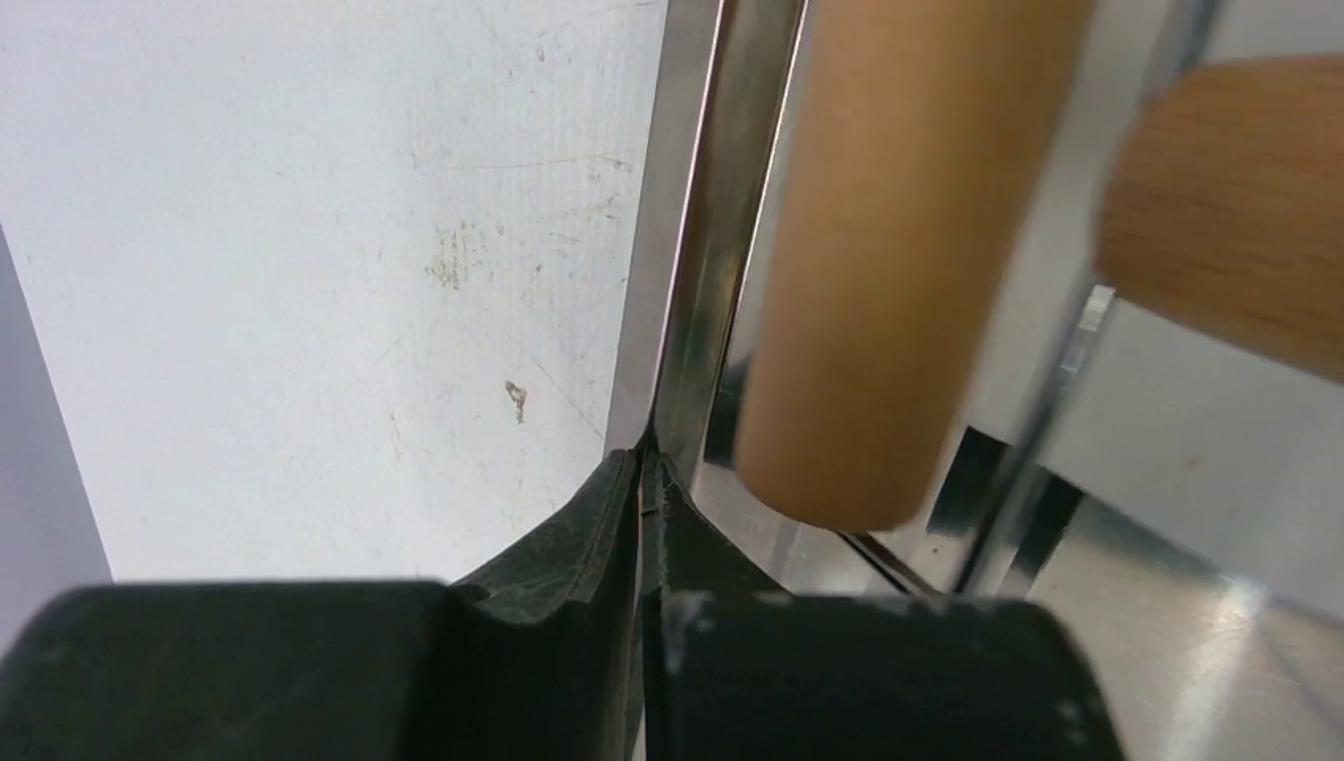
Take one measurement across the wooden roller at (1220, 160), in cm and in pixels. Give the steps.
Real span ≈ 3.1 cm
Edges: (1220, 64), (1220, 338)
Span in the image = 338 − 64 = 274 px
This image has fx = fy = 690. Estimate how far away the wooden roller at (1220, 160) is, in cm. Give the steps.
Distance from the camera = focal length × real span / span in the image = 690 × 3.1 / 274 = 7.8 cm
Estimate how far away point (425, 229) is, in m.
0.173
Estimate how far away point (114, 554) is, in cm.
36.1
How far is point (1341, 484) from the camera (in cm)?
9.6
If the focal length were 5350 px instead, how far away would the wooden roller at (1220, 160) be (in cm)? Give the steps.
Distance from the camera = focal length × real span / span in the image = 5350 × 3.1 / 274 = 60.5 cm
